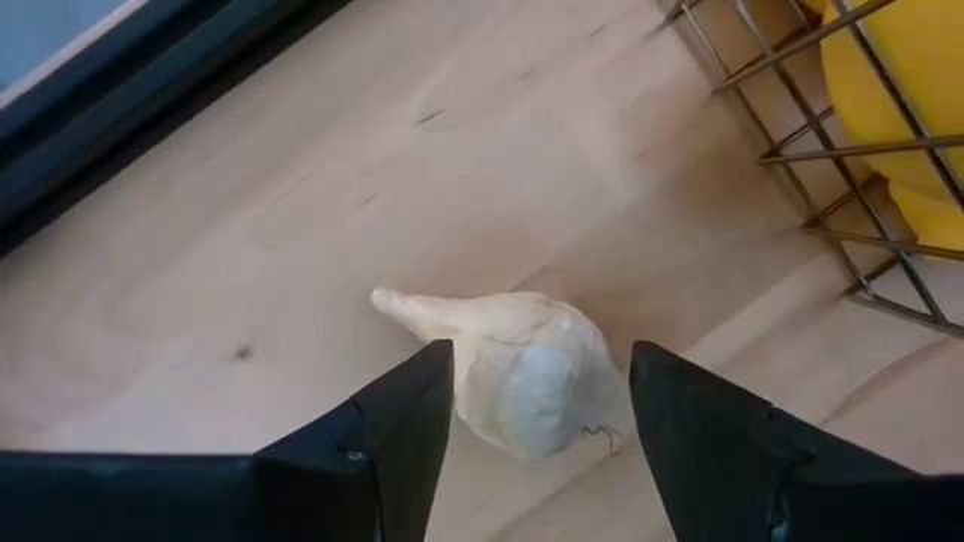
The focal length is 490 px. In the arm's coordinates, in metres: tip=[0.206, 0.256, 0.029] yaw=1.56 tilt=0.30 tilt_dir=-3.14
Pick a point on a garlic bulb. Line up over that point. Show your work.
Garlic bulb: at (518, 374)
Where the gripper would land: (531, 361)
Error right in the picture ≈ -0.003 m
Error up in the picture ≈ -0.002 m
Picture right, in the arm's axes = (cos(yaw), sin(yaw)) = (cos(1.56), sin(1.56)) = (0.011, 1.000)
Picture up, in the arm's axes = (-sin(yaw), cos(yaw)) = (-1.000, 0.011)
Move = error right * picture right + error up * picture up = -0.003 * (0.011, 1.000) + (-0.002) * (-1.000, 0.011) = (0.002, -0.003) m
New position = tip + move = (0.206, 0.256) + (0.002, -0.003) = (0.208, 0.253) m
Length of the move = sqrt(0.002^2 + (-0.003)^2) = 0.004 m
Already lined up (within 0.02 m)? 0.004 < 0.02, so yes
